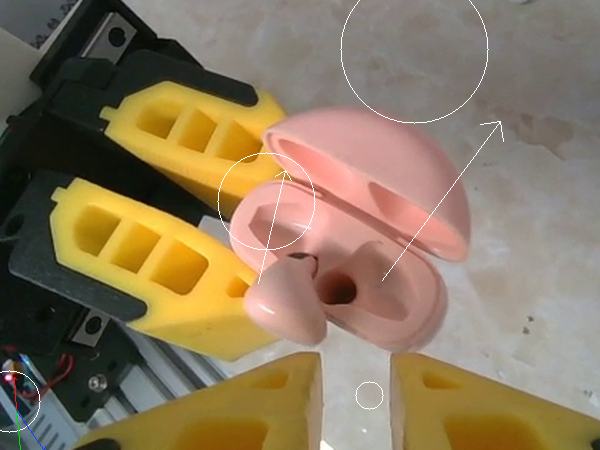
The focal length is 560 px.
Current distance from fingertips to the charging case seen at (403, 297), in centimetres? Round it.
2cm
